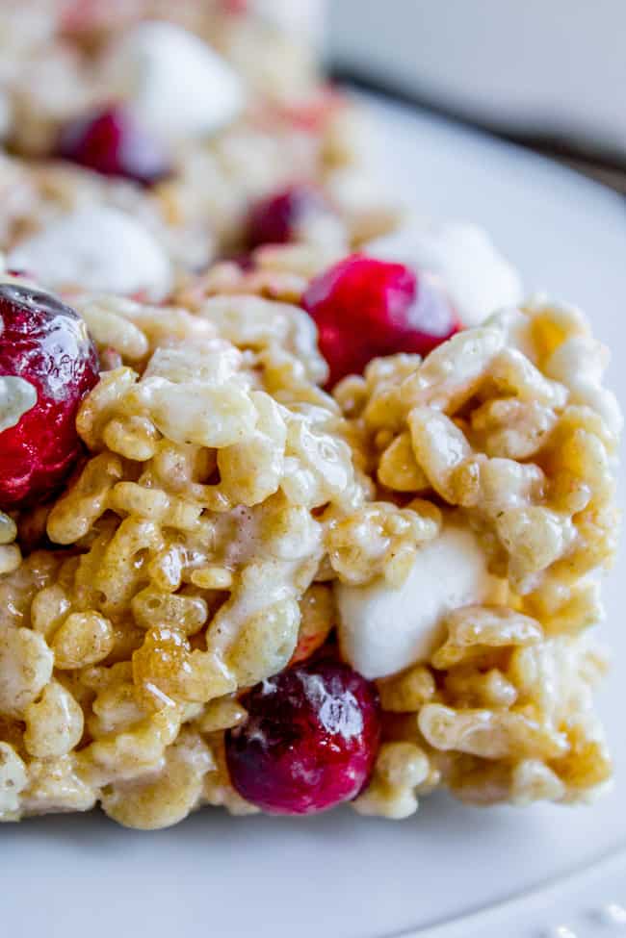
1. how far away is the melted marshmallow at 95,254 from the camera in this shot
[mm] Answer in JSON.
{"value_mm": 195}
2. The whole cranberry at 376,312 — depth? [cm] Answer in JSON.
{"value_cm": 17.4}
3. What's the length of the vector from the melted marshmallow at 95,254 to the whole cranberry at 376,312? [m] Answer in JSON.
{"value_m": 0.036}
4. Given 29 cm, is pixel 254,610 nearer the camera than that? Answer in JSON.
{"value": true}
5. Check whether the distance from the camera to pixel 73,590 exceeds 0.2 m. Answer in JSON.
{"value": false}
